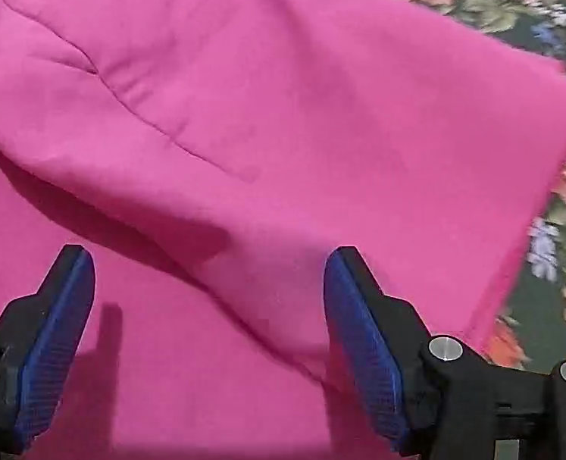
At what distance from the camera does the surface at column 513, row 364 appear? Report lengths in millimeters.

164 mm.

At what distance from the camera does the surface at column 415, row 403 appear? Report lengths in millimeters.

76 mm.

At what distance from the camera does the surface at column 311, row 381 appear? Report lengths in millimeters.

145 mm.

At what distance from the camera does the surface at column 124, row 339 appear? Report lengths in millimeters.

139 mm.

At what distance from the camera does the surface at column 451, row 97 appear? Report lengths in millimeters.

182 mm.

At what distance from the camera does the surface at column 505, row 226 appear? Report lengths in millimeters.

173 mm.

